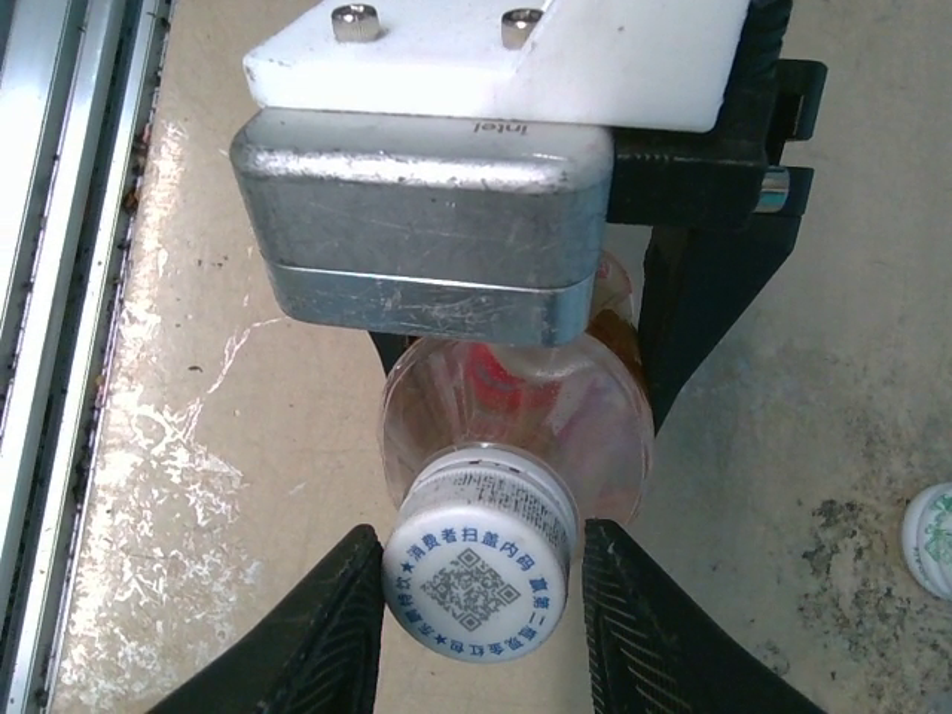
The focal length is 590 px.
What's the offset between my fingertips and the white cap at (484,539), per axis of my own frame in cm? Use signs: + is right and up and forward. (0.0, 1.0, -0.7)
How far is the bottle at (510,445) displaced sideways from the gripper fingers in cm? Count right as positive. 0.4
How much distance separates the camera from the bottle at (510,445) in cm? 10.0
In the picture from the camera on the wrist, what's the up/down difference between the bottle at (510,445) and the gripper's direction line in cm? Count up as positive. 1.3
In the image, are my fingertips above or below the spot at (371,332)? below
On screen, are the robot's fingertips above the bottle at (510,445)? no
